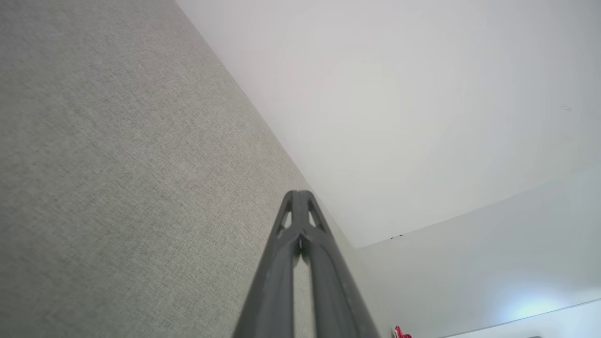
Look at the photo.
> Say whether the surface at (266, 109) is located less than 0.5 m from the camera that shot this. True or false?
False.
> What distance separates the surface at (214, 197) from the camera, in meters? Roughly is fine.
0.23
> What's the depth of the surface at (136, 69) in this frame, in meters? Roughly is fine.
0.22
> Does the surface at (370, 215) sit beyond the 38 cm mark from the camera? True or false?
True.
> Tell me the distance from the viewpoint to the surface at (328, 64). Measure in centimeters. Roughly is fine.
56
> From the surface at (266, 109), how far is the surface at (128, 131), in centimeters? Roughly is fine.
47
